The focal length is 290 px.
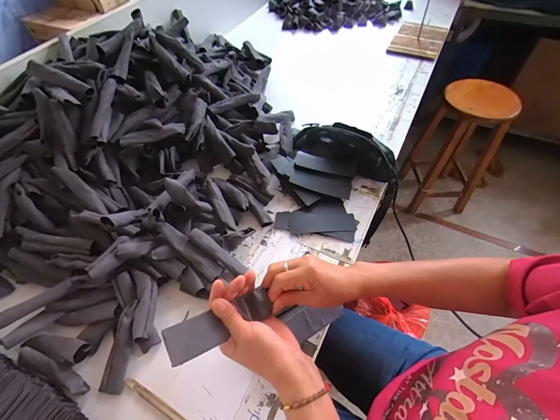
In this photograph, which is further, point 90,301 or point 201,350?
point 90,301

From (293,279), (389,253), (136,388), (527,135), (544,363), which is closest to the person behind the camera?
(544,363)

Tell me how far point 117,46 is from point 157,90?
0.154m

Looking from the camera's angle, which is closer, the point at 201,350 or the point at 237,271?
the point at 201,350

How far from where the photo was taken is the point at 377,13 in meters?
1.296

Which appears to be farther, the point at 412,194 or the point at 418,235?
the point at 412,194

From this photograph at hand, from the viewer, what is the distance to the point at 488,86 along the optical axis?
1224 millimetres

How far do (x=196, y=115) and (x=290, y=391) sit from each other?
67.3 cm

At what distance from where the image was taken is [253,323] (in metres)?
0.354

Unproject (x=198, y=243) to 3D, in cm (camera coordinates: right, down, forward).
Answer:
(-16.3, 6.8, 57.8)

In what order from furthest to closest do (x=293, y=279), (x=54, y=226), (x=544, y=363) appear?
(x=54, y=226), (x=293, y=279), (x=544, y=363)

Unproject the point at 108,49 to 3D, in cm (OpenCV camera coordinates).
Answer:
(-42.1, -39.4, 71.1)

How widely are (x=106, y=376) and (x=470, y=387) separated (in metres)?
0.524

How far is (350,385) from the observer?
59.6cm

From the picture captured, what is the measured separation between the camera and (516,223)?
5.022ft

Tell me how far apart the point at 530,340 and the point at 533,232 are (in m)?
1.636

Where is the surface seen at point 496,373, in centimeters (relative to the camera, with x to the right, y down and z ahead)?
(20.0, 15.1, 26.7)

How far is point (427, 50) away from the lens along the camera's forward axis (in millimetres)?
1113

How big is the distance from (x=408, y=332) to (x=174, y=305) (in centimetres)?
87.8

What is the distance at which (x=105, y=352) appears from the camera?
1.709 feet

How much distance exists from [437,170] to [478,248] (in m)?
0.445

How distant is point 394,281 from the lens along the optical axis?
0.394m

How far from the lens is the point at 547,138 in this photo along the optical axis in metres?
1.623
